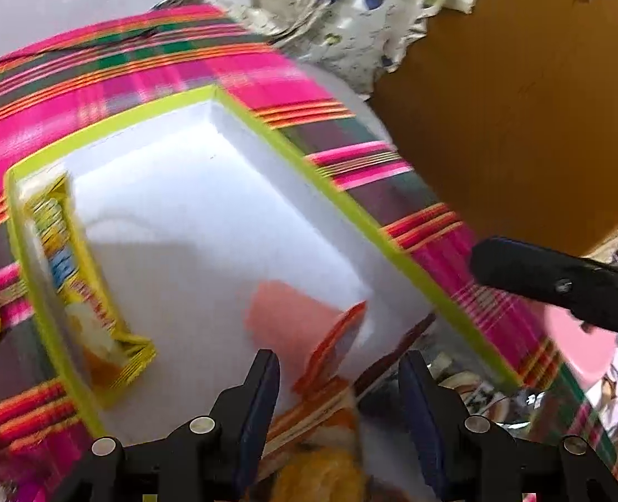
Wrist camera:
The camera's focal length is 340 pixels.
Q: Estimate the distance between the camera and the spot at x=559, y=217. Use a full sentence.
A: The depth at the spot at x=559, y=217 is 66.0cm.
Q: Point to an orange snack packet, then give the depth in centimetres.
A: x=316, y=483, 8.4cm
Q: Find a yellow packet. Give the pixel, then the depth in centimetres.
A: x=78, y=289, 12.3cm
Q: Give me the depth of the spot at x=513, y=224. Use a full sentence.
A: The estimated depth of the spot at x=513, y=224 from the camera is 77.8cm.
